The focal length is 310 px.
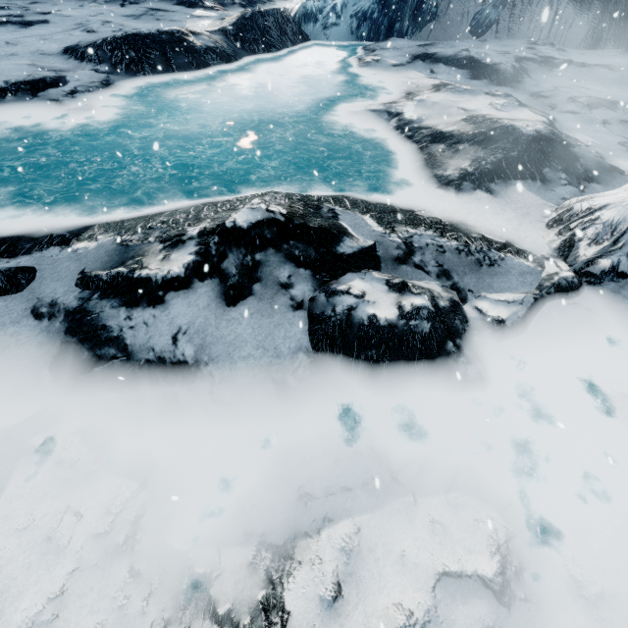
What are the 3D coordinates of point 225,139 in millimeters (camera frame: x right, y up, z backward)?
(-2455, 4815, -8680)

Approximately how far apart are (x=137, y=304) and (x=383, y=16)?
69.2 feet

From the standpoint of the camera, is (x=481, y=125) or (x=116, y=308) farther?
(x=481, y=125)

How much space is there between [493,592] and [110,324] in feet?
15.7

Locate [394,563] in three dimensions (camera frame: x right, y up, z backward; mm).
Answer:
(693, -2137, -2688)

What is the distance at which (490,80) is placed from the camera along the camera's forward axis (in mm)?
12141

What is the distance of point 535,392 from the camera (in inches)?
159

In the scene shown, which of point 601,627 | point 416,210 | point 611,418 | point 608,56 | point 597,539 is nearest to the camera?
point 601,627

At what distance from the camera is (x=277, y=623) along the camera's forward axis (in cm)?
231

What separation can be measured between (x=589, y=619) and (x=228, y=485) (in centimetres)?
333

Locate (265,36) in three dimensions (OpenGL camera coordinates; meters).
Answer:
(-2.24, 12.76, -14.45)

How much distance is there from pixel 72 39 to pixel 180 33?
462 centimetres

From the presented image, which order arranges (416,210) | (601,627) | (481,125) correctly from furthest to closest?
(481,125) → (416,210) → (601,627)

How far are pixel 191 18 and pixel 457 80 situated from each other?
14.8 meters

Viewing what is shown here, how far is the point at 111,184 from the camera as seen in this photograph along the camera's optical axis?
6.92 m

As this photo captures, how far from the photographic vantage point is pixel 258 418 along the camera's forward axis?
3.61 m

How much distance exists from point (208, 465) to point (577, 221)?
6959 millimetres

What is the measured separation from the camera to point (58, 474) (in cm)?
309

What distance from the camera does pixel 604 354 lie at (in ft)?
14.5

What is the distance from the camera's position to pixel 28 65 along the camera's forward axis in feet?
36.0

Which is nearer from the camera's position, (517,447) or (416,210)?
(517,447)

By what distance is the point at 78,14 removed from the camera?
53.8ft

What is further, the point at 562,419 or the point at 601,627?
the point at 562,419
